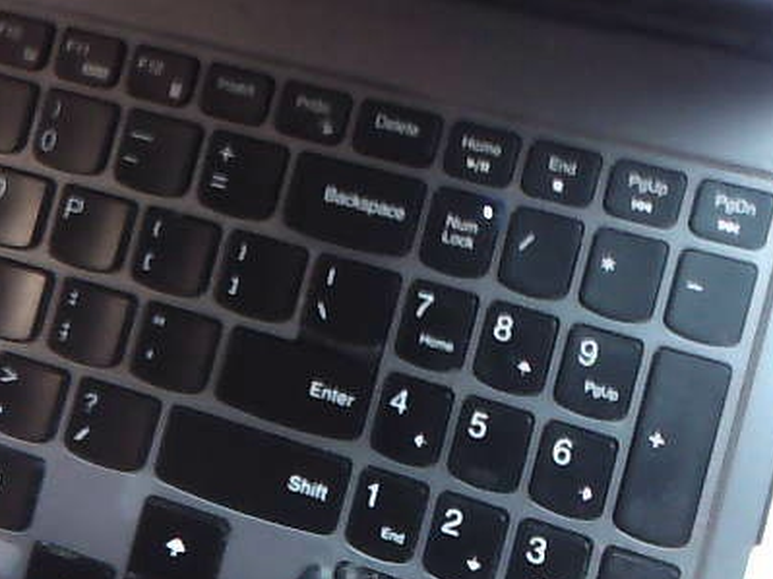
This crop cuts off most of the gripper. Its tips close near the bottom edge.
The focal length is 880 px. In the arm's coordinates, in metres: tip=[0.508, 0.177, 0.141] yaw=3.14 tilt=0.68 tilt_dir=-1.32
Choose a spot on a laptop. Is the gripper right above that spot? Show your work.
Laptop: at (307, 163)
Spot straight below the gripper: (444, 466)
Gap right in the image: about -0.028 m
Gap up in the image: about 0.058 m
Image right, in the arm's axes = (cos(yaw), sin(yaw)) = (cos(3.14), sin(3.14)) = (-1.000, 0.002)
Image up, in the arm's axes = (-sin(yaw), cos(yaw)) = (-0.002, -1.000)
Move = gap right * image right + gap up * image up = -0.028 * (-1.000, 0.002) + 0.058 * (-0.002, -1.000) = (0.028, -0.058) m
New position = tip + move = (0.508, 0.177) + (0.028, -0.058) = (0.536, 0.119) m
Length of the move = sqrt(0.028^2 + (-0.058)^2) = 0.064 m
Lined up (within 0.02 m)? 0.064 >= 0.02, so no
